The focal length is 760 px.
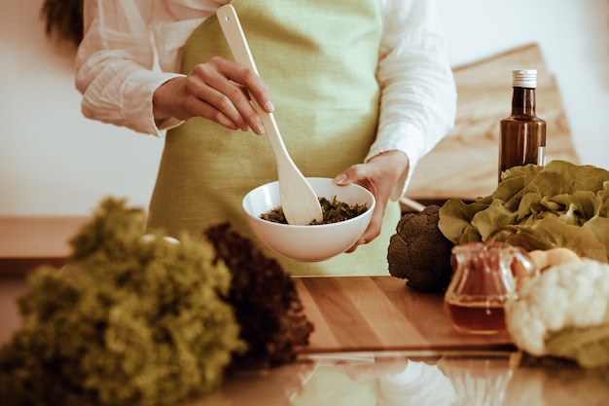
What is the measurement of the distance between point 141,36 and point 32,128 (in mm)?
959

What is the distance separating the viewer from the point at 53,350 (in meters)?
0.63

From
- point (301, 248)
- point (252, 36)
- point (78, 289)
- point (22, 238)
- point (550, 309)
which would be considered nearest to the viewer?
point (78, 289)

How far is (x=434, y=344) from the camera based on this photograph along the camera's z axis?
85 cm

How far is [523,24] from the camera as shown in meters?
2.55

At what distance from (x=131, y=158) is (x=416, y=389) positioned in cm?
178

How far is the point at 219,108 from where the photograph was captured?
119cm

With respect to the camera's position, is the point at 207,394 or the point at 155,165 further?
the point at 155,165

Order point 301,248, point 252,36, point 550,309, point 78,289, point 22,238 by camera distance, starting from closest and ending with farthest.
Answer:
point 78,289, point 550,309, point 301,248, point 252,36, point 22,238

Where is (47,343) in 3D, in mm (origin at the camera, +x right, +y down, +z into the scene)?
(-214, 117, 635)

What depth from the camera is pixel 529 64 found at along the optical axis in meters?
2.56

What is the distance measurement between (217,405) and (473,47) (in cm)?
205

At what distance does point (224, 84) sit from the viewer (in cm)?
118

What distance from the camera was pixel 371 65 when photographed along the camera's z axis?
153 cm

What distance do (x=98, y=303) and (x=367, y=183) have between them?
715 mm

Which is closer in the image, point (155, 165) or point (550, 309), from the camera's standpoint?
point (550, 309)

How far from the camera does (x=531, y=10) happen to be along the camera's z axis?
256 centimetres

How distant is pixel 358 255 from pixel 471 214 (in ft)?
1.37

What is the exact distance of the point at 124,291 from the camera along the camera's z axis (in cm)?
64

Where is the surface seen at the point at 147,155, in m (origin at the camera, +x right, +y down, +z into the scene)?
(-0.49, -0.15, 2.38)

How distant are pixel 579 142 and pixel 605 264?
1.89 metres

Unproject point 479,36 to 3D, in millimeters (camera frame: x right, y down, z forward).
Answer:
(577, -550, 2520)

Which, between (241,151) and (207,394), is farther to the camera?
(241,151)
